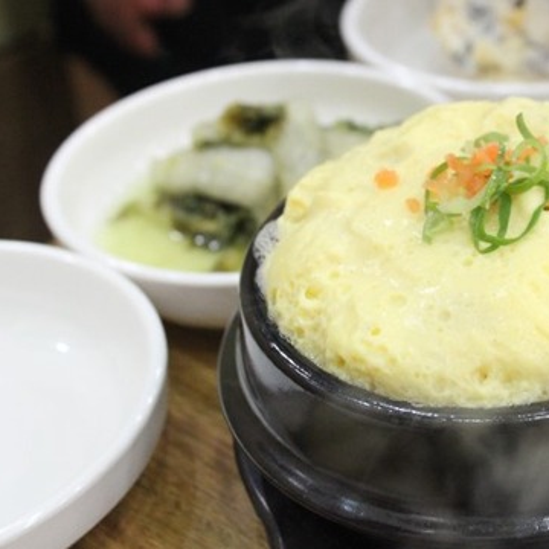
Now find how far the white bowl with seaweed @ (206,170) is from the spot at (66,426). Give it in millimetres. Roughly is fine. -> 104
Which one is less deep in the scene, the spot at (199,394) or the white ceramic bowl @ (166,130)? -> spot at (199,394)
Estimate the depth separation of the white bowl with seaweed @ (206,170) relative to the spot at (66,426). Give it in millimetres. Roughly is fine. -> 73
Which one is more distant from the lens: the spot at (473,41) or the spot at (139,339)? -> spot at (473,41)
